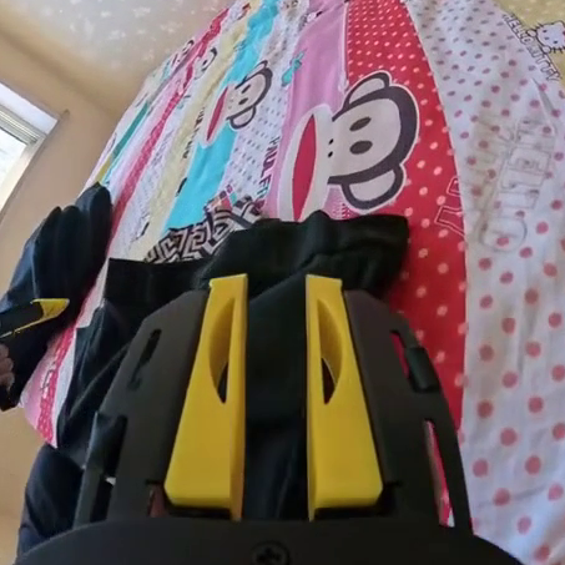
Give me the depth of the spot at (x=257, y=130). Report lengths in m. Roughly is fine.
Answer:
Roughly 0.52 m from the viewpoint.
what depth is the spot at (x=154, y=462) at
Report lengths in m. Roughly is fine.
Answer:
The camera is 0.06 m from the spot at (x=154, y=462).
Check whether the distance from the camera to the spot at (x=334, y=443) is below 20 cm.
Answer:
Yes.
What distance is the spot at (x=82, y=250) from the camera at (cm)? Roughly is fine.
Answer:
The camera is 69 cm from the spot at (x=82, y=250).
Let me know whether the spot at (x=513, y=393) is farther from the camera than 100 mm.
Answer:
Yes.
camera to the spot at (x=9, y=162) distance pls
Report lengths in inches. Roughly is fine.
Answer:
That's 64 in.
